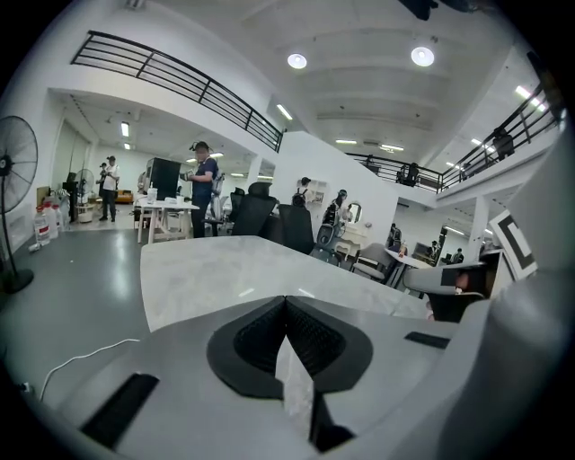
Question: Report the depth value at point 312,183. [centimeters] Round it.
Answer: 351

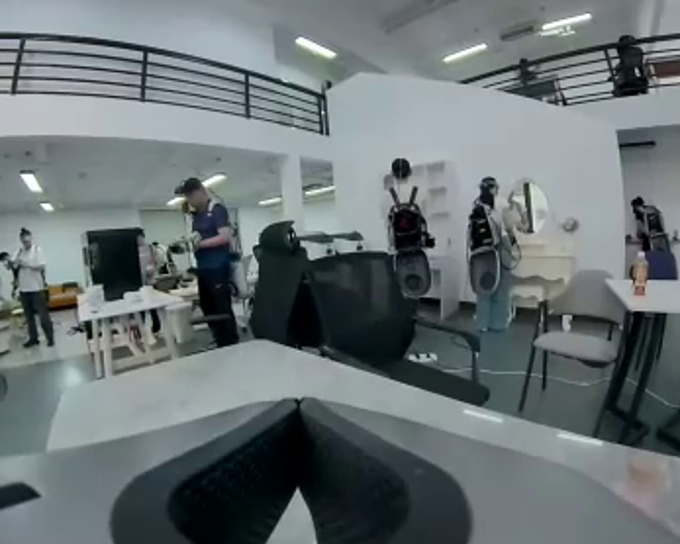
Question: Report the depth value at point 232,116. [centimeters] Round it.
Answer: 326

